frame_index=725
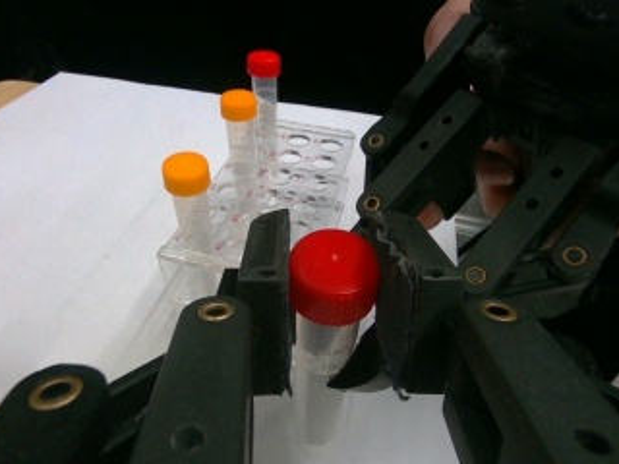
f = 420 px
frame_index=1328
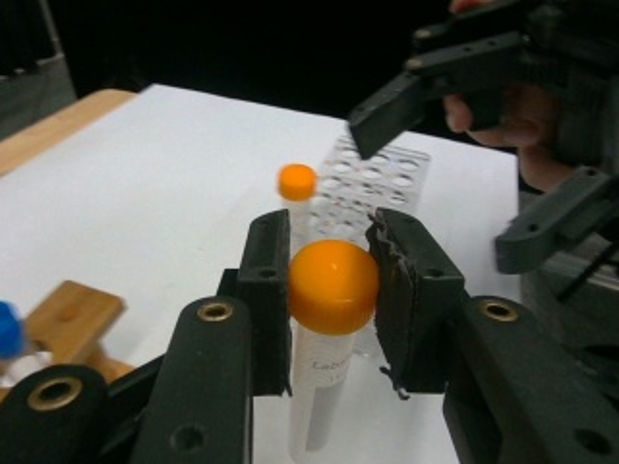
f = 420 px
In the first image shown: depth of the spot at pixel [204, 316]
~0.069 meters.

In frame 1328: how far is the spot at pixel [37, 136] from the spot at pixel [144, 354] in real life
~0.402 meters.

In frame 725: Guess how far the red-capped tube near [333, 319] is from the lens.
~0.088 meters.

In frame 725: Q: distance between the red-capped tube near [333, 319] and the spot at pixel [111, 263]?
~0.259 meters.

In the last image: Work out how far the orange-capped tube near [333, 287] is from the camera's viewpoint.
~0.082 meters.

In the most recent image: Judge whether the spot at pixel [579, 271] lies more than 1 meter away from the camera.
Yes.

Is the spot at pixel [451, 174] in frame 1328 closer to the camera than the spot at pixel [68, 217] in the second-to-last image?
No.

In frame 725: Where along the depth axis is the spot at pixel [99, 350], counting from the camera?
~0.248 meters.

